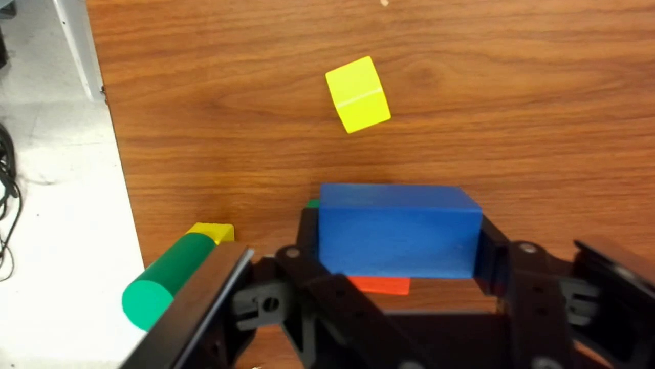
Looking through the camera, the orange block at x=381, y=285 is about 22.4 centimetres away.
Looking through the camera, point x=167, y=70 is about 24.7 centimetres away.
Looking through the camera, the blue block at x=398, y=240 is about 14.4 centimetres away.
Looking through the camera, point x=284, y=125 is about 25.0 centimetres away.
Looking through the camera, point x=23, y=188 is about 107.1 centimetres away.
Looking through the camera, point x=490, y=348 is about 8.5 centimetres away.
